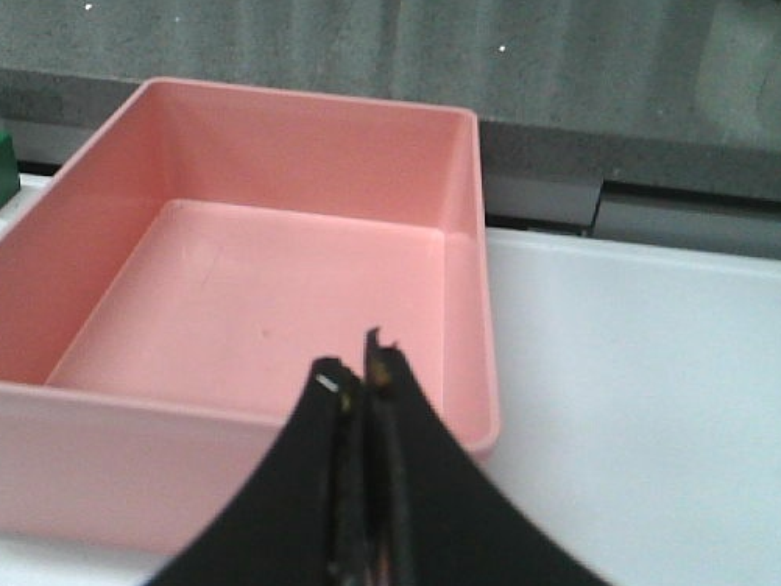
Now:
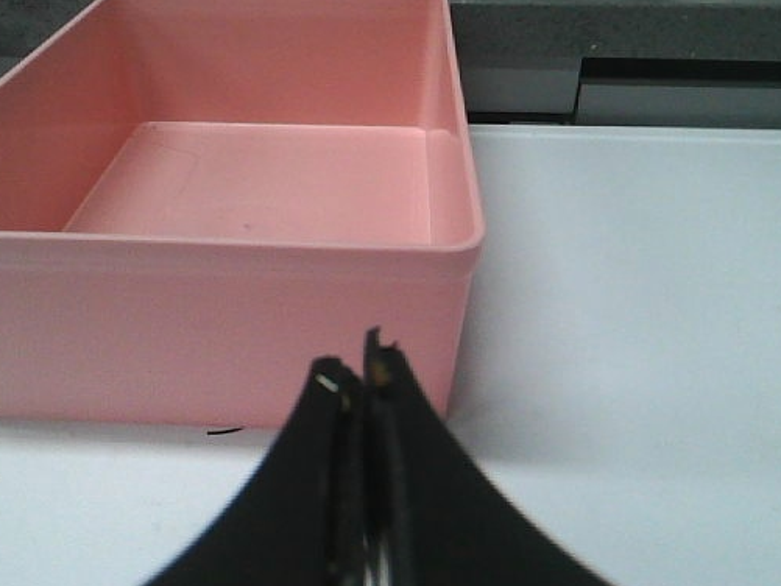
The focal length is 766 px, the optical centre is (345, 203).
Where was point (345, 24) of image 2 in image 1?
[375, 129]
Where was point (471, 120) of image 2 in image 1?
[489, 227]
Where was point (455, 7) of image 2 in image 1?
[484, 123]
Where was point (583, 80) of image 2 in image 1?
[603, 196]
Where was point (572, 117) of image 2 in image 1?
[590, 229]
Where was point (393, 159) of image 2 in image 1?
[411, 266]
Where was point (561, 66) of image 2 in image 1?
[583, 183]
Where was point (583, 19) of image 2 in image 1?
[608, 144]
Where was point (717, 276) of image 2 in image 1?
[720, 432]
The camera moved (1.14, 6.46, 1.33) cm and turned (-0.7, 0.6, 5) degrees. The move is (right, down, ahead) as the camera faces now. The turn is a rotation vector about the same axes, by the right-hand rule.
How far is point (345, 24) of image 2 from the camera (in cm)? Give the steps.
Same point in image 1: (375, 129)
Lens distortion: small
Without the rotation = (375, 129) rotated by (0.7, -0.6, -5) degrees = (360, 118)
Parallax in y = 118 - 24 = 94 px
Pixels from centre = 118 - 203 = -85 px
Depth = (focal length × move down - pixels from centre × move ahead) / parallax = (766 × 6.46 - (-85) × 1.33) / 94 = (4948.36 - (-113.05)) / 94 = 5061.41 / 94 = 53.8 cm
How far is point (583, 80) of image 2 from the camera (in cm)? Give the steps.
Same point in image 1: (603, 196)
Lens distortion: small
Without the rotation = (603, 196) rotated by (0.7, -0.6, -5) degrees = (592, 165)
Parallax in y = 165 - 80 = 85 px
Pixels from centre = 165 - 203 = -38 px
Depth = (focal length × move down - pixels from centre × move ahead) / parallax = (766 × 6.46 - (-38) × 1.33) / 85 = (4948.36 - (-50.54)) / 85 = 4998.9 / 85 = 58.8 cm
